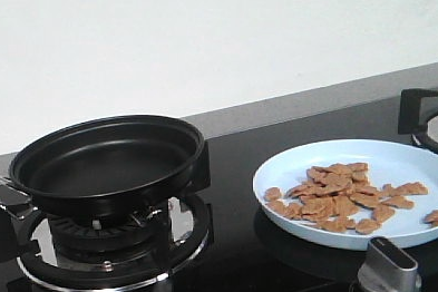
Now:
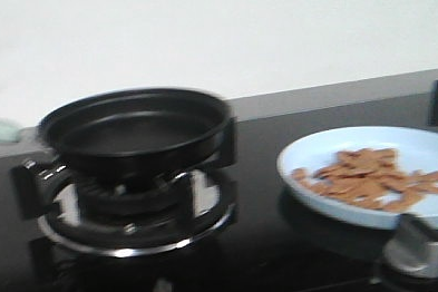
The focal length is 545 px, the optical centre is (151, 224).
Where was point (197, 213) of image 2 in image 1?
[174, 242]
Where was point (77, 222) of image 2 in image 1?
[54, 261]
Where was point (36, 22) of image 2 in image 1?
[1, 52]
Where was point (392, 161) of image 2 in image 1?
[364, 175]
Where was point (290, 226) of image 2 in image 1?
[265, 251]
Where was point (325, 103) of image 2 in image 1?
[296, 112]
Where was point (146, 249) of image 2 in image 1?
[125, 286]
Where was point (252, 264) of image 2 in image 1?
out of view
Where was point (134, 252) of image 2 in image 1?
[113, 290]
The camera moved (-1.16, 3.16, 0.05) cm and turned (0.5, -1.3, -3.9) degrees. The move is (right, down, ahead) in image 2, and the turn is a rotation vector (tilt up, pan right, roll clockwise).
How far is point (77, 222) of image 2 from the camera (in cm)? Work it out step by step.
Same point in image 1: (54, 261)
Lens distortion: small
Corrected for the turn = (54, 261) rotated by (-0.5, 1.3, 3.9) degrees = (64, 259)
Parallax in y = 259 − 222 = 37 px
Pixels from centre = 259 − 224 = 35 px
Depth = (focal length × move down − pixels from centre × move ahead) / parallax = (545 × 3.16 − 35 × 0.05) / 37 = (1722.2 − 1.75) / 37 = 1720.45 / 37 = 46.5 cm
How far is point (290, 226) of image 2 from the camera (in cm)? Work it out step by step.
Same point in image 1: (265, 251)
Lens distortion: small
Corrected for the turn = (265, 251) rotated by (-0.5, 1.3, 3.9) degrees = (276, 264)
Parallax in y = 264 − 226 = 38 px
Pixels from centre = 264 − 224 = 40 px
Depth = (focal length × move down − pixels from centre × move ahead) / parallax = (545 × 3.16 − 40 × 0.05) / 38 = (1722.2 − 2) / 38 = 1720.2 / 38 = 45.3 cm
